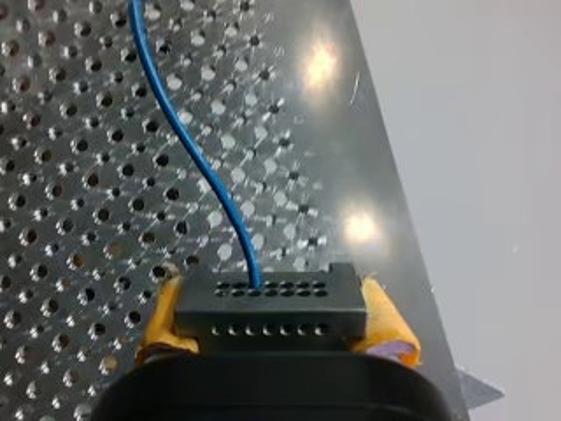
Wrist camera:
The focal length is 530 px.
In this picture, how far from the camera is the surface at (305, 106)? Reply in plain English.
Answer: Looking through the camera, the surface at (305, 106) is about 311 mm away.
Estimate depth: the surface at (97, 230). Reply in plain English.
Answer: The picture puts the surface at (97, 230) at a depth of 290 mm.
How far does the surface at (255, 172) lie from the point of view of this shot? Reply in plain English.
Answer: Along the camera's viewing axis, the surface at (255, 172) is 304 mm out.
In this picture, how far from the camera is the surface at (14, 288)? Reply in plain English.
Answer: From the lens, the surface at (14, 288) is about 282 mm away.
